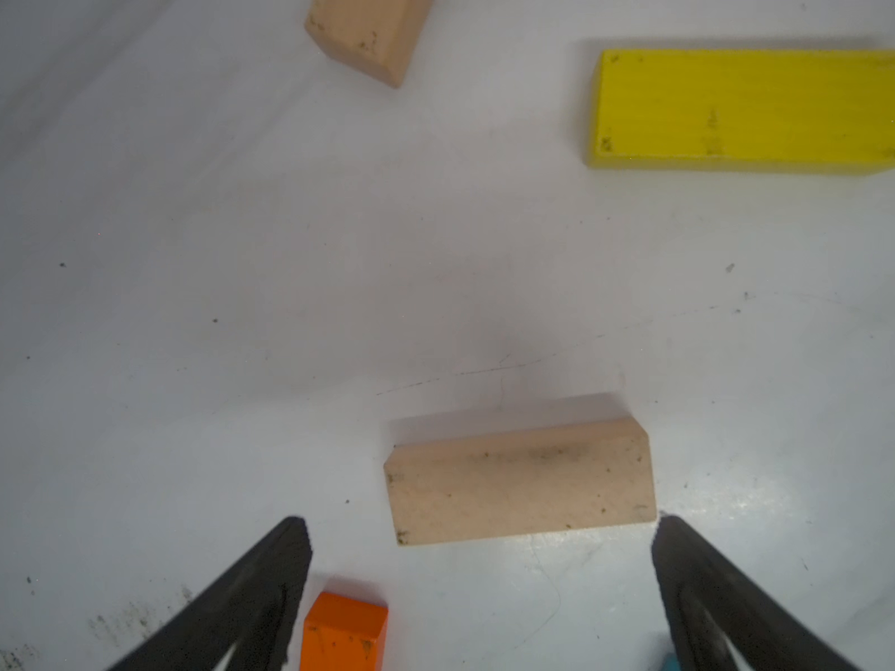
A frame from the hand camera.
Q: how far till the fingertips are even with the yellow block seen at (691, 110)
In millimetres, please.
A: Roughly 60 millimetres.
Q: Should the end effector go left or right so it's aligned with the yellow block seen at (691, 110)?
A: The answer is right.
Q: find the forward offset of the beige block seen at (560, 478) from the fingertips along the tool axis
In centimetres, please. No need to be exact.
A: It's 3 centimetres.
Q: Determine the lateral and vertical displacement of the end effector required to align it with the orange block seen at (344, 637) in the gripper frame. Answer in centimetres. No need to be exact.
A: Shift 5 centimetres left and 7 centimetres down.
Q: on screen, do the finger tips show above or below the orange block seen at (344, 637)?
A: The finger tips appear above the orange block seen at (344, 637) in the 2D image.
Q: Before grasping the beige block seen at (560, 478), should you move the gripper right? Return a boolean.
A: True
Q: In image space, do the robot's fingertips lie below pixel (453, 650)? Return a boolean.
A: False.
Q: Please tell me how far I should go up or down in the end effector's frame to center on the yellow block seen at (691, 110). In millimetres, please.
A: It's 91 millimetres up in the gripper's frame.
